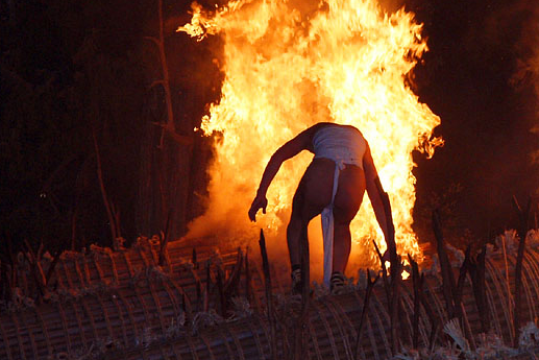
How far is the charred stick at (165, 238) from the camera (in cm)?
1228.1
